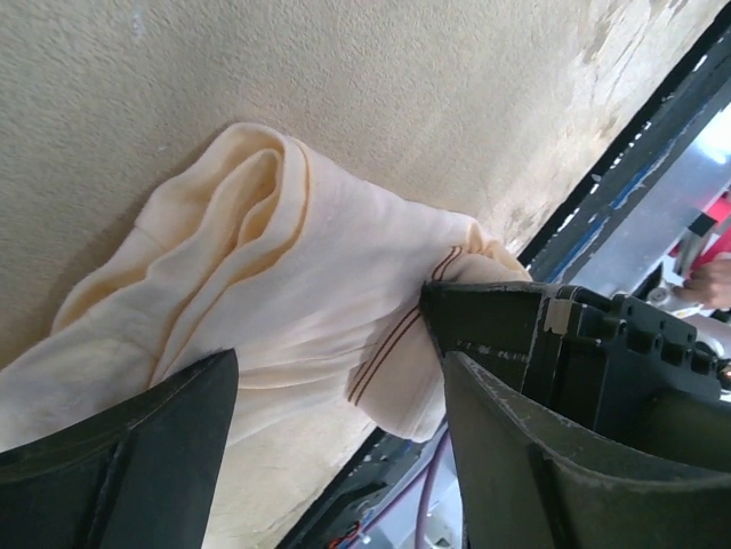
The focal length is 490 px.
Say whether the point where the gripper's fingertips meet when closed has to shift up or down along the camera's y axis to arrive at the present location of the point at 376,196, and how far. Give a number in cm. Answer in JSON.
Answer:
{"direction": "up", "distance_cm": 4.9}

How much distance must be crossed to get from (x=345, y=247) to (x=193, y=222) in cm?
5.1

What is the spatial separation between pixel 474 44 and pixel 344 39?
0.050m

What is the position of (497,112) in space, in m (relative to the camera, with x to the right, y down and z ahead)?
(0.047, -0.057, 0.174)

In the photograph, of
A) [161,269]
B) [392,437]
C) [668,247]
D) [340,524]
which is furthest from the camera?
[668,247]

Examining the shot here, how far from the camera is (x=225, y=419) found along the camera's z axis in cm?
13.5

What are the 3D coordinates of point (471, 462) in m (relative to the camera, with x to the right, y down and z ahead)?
(0.024, 0.042, 0.110)

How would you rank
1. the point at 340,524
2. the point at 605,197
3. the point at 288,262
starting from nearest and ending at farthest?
1. the point at 288,262
2. the point at 605,197
3. the point at 340,524

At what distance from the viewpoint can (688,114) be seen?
330mm

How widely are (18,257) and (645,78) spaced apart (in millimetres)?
280

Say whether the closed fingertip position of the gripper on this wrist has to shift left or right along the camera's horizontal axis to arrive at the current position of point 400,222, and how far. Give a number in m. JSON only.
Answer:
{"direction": "right", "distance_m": 0.020}

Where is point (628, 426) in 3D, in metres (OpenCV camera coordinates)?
(0.067, 0.038, 0.124)

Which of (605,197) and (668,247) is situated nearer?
(605,197)

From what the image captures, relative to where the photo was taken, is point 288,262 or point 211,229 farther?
point 288,262

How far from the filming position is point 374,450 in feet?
1.166

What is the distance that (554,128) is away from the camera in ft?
0.703

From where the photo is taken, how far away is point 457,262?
209mm

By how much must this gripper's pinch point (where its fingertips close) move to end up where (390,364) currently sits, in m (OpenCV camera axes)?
(0.019, 0.013, 0.063)

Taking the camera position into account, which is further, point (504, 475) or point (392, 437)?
point (392, 437)

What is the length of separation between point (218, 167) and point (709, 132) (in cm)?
45.3

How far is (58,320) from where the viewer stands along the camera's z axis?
104 millimetres

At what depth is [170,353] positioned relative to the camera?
0.123 meters

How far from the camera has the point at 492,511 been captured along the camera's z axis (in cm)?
9.3

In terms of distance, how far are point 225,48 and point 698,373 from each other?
0.154 meters

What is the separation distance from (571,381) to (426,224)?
0.249 ft

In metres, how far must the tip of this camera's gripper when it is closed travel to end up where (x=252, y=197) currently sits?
0.057

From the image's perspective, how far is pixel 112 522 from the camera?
74 millimetres
